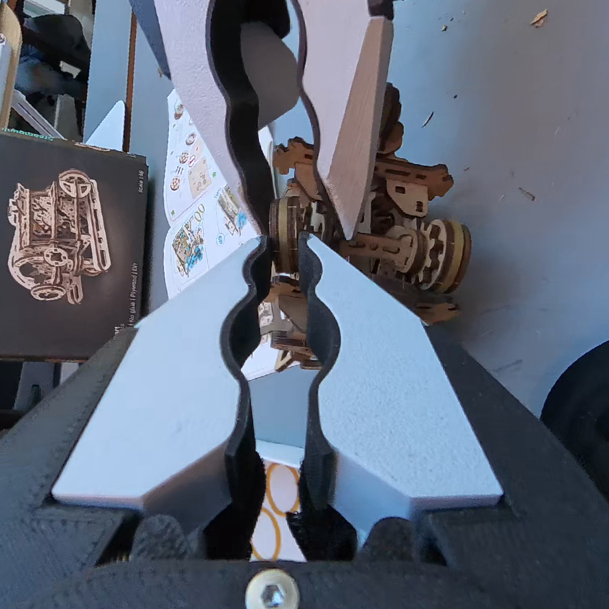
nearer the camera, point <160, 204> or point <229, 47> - point <229, 47>
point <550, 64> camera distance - 17.9 cm
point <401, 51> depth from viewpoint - 23.3 cm
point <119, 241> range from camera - 40.0 cm
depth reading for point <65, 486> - 6.6 cm
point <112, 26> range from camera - 63.5 cm
